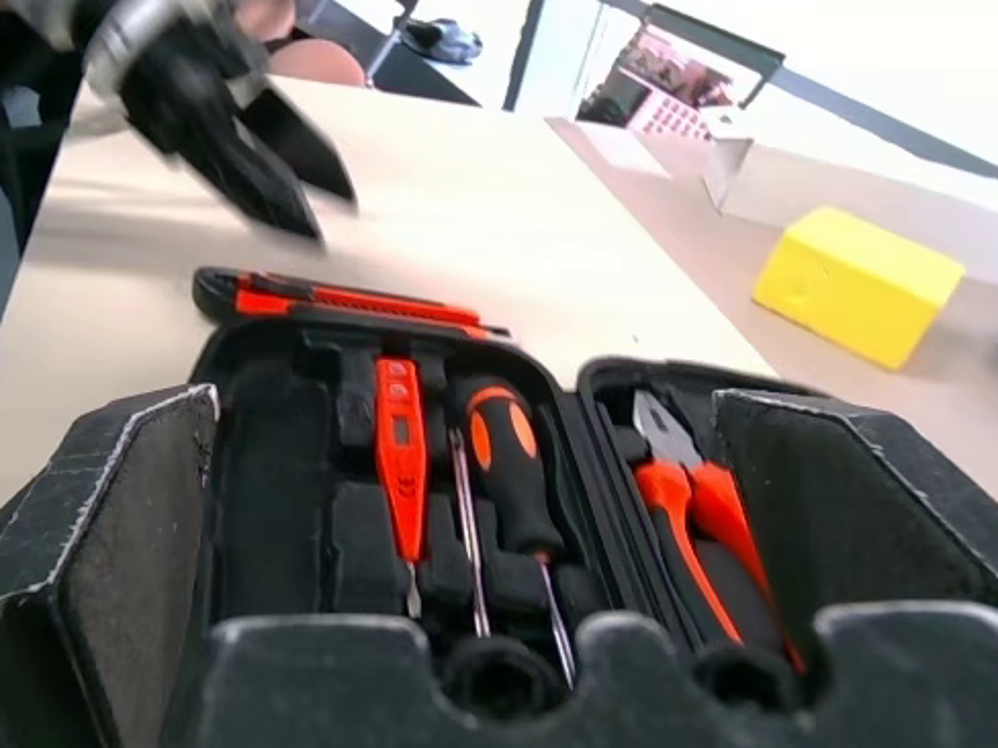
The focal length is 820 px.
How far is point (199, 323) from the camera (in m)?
0.361
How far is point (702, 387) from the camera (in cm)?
36.2
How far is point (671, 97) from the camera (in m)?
1.138
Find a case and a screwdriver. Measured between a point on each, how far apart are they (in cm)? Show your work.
Case: pixel (166, 663), depth ≈ 7.8 cm
Screwdriver: pixel (502, 438), depth ≈ 30.0 cm
Gap in the image plane ≈ 5.6 cm
Depth gap = 30.0 − 7.8 = 22.2 cm
Distance = √(gap in the image plane² + depth gap²) = √(5.6² + 22.2²) = 22.9 cm
